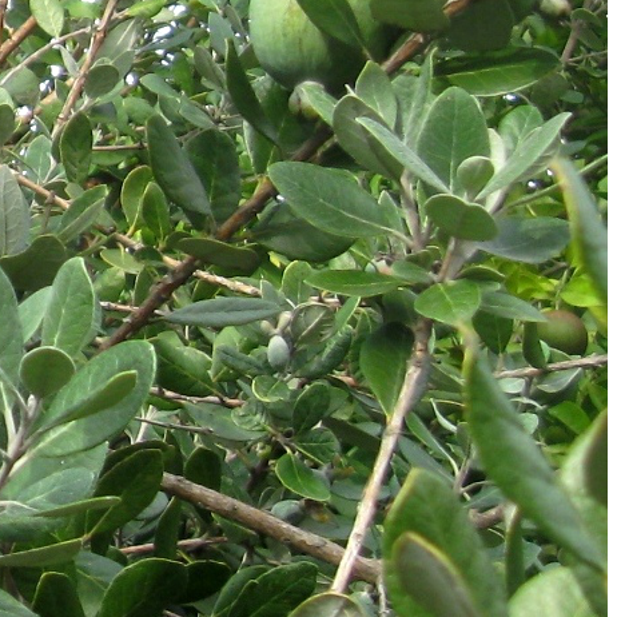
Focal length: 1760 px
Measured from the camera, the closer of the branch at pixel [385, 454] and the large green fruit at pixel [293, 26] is the branch.
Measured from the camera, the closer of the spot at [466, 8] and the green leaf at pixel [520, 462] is the green leaf at pixel [520, 462].
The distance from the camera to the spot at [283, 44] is 71 centimeters.
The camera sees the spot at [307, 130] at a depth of 74 centimeters.
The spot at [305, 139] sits 75 centimeters from the camera.
